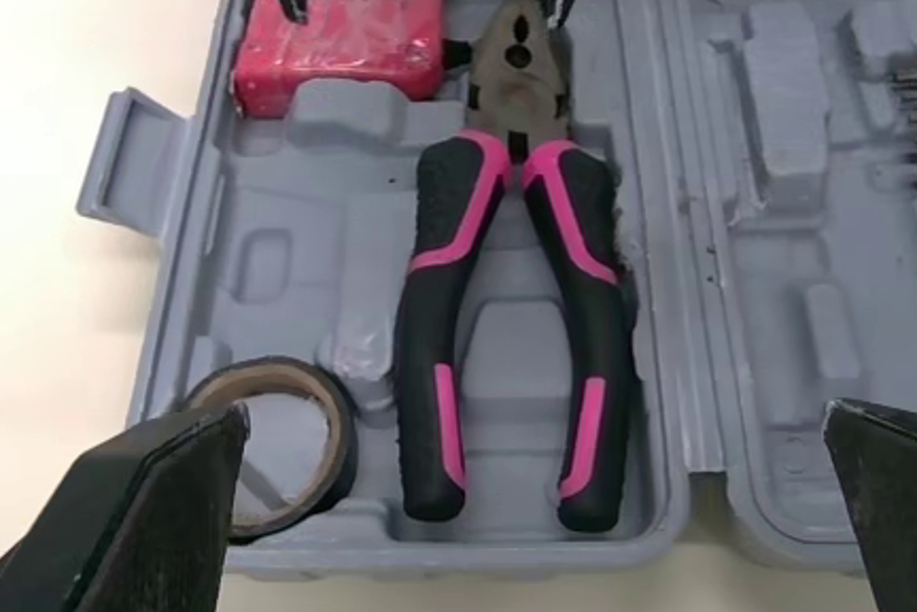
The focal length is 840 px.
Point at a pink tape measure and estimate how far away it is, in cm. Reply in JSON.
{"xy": [344, 20], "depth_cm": 24.0}
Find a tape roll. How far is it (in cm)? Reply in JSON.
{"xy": [283, 451], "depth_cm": 18.6}
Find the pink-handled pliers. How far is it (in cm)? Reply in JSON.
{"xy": [593, 324], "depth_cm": 18.4}
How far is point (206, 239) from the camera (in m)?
0.22
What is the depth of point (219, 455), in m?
0.09
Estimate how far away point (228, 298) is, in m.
0.21
